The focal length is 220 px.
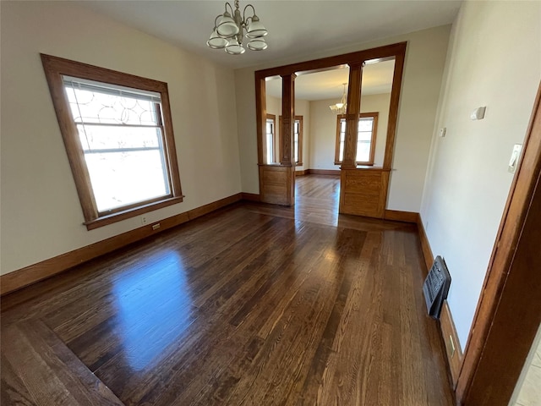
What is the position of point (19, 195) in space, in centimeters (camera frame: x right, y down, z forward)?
(-230, -7, 203)

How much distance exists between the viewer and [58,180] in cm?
226

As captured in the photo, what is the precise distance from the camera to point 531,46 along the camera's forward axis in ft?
3.07

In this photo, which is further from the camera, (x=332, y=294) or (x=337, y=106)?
(x=337, y=106)

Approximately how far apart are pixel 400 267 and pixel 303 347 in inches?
57.0

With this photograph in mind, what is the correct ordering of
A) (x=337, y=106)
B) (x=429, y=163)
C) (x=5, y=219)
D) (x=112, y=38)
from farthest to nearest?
(x=337, y=106), (x=429, y=163), (x=112, y=38), (x=5, y=219)

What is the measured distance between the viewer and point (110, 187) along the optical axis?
275cm

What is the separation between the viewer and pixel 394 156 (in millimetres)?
3352

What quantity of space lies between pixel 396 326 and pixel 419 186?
2429mm

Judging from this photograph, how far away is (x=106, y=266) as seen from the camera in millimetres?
2447

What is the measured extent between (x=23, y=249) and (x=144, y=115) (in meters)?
1.97

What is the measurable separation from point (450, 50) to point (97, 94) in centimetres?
414

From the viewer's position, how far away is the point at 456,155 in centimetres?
182

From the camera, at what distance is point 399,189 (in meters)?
3.44

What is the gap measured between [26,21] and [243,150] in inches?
124

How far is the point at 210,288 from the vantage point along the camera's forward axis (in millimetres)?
2029

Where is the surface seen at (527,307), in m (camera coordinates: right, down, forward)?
(1.04, 0.42, 0.89)

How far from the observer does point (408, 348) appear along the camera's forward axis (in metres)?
1.42

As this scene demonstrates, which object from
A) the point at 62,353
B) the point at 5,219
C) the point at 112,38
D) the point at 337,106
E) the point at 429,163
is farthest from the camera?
the point at 337,106

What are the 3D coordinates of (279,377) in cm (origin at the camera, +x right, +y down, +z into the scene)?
(5, 99, 125)

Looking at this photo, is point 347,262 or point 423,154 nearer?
point 347,262

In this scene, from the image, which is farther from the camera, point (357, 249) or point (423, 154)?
point (423, 154)

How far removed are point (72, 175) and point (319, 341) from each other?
2.86 m
